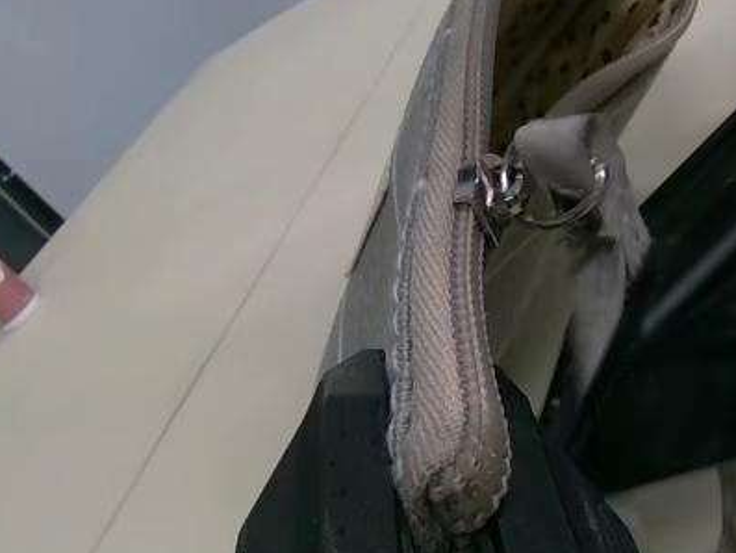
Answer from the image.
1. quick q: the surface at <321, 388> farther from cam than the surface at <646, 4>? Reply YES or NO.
NO
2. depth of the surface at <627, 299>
Close to 87 mm.
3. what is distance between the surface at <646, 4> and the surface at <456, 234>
It comes to 83 mm.
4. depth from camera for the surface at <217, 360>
Its depth is about 304 mm.
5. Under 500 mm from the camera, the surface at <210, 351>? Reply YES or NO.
YES
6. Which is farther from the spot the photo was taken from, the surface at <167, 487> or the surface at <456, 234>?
It would be the surface at <167, 487>.
